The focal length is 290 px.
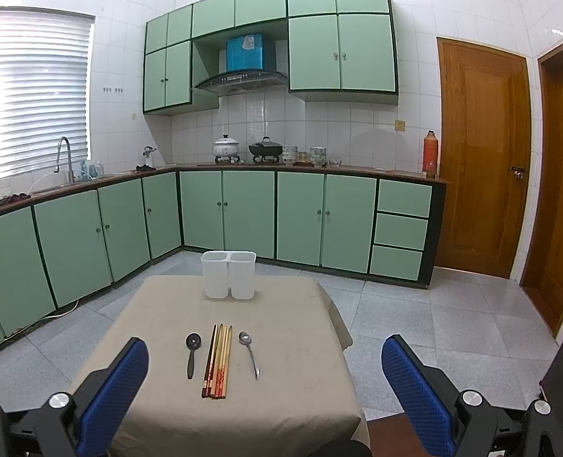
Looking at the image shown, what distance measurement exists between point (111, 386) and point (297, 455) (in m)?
0.503

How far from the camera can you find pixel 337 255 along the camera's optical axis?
209.8 centimetres

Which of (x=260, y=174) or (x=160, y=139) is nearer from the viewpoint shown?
(x=260, y=174)

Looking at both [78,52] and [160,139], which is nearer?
[78,52]

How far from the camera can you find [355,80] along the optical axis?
180.7 centimetres

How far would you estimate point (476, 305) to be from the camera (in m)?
1.675

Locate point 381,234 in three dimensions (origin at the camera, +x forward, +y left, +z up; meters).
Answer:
(1.938, -0.697, -0.034)

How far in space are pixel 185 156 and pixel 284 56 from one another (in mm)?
1493

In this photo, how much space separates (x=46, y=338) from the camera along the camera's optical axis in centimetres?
117.3

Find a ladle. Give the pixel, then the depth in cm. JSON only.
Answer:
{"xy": [193, 345], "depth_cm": 58.2}

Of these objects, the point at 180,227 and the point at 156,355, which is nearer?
the point at 156,355

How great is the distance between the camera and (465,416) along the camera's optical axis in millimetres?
63

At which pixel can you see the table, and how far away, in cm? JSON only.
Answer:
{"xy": [289, 406], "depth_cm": 44.0}

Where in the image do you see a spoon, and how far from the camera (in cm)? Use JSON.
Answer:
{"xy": [249, 353], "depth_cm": 58.5}

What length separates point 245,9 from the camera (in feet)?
6.262

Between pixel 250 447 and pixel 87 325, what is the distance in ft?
4.825

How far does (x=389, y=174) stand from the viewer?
71.77 inches

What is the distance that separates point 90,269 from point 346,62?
226.3 centimetres

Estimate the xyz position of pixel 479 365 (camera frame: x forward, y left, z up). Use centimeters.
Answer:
(110.3, -102.5, -66.0)

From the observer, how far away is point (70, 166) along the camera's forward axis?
175.9 centimetres
